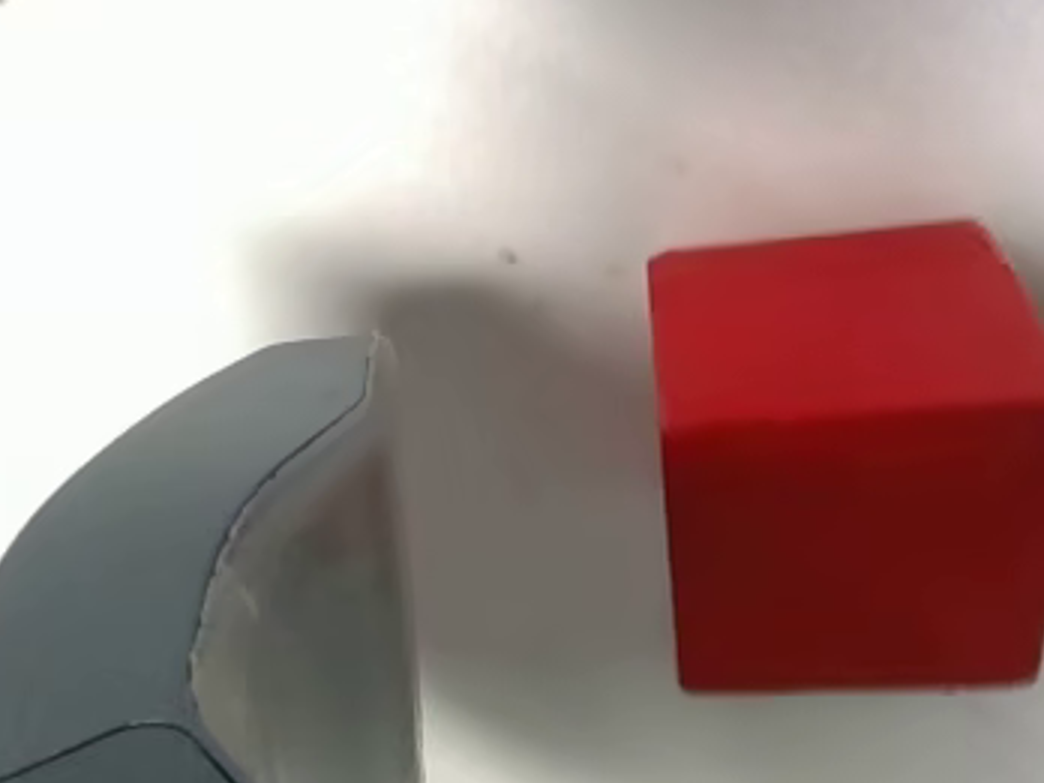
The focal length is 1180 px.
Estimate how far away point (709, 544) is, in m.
0.124
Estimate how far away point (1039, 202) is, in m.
0.138
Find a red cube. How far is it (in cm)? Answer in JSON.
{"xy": [865, 394], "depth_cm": 11.7}
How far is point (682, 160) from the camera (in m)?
0.142
